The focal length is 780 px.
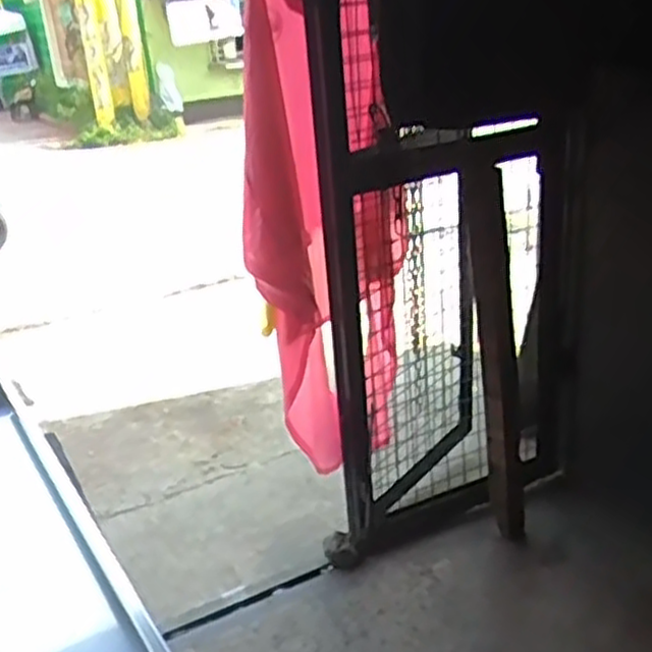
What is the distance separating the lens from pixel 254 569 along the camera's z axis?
2174 millimetres

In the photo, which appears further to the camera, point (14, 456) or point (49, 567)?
point (14, 456)

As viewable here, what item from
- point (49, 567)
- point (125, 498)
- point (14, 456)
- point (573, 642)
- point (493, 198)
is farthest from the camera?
point (125, 498)

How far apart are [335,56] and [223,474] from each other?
1654 millimetres

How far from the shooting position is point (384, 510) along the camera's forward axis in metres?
2.119

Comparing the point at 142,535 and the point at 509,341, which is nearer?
the point at 509,341

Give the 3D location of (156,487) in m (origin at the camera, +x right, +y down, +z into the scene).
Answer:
(-0.622, 0.591, 2.836)

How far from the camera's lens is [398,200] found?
192.4cm

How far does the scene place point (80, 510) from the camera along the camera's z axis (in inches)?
39.42

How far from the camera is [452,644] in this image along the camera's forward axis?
180.1cm

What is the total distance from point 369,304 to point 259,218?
1.367 ft

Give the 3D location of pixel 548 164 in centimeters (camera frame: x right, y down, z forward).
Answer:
(63.6, -46.2, 222.9)

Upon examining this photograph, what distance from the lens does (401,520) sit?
6.981 feet

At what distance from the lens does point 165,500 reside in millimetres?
2687

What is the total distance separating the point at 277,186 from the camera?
1.730 meters

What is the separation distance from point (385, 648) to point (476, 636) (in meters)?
0.214

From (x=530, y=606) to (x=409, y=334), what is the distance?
0.727 metres

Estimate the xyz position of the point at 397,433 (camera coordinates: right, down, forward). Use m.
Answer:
(0.203, 0.303, 2.205)

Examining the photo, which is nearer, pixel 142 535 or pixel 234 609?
pixel 234 609

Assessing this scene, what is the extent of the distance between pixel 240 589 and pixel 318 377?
58.7cm

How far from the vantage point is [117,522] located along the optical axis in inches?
98.45

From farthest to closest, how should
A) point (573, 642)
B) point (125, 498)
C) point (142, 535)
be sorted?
point (125, 498)
point (142, 535)
point (573, 642)

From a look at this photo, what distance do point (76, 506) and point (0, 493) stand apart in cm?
23.0
